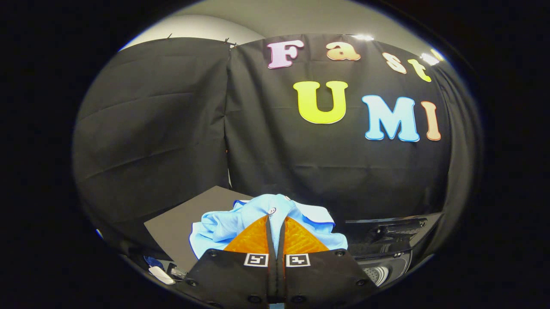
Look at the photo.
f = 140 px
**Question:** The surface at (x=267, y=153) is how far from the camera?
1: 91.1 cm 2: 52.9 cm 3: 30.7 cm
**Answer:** 1

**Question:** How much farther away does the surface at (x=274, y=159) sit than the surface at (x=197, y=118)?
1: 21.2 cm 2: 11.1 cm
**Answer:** 1

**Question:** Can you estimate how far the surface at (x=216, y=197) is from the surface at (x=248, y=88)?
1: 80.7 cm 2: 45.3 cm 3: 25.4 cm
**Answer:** 1

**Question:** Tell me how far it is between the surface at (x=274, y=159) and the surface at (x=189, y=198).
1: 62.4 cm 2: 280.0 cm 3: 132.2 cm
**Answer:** 1

